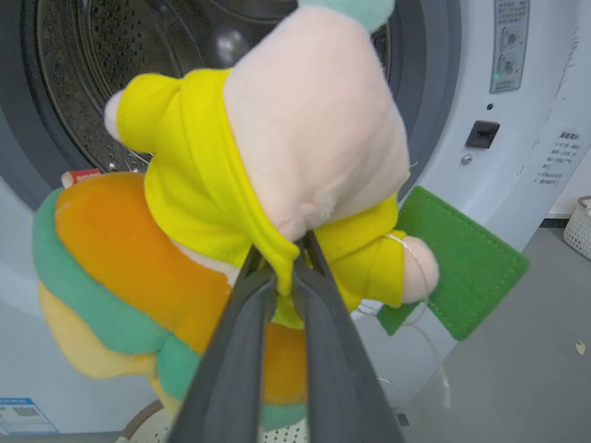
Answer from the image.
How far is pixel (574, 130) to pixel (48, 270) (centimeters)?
34.4 cm
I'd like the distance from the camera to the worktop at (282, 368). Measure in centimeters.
No worktop visible
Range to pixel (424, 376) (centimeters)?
44.1 cm
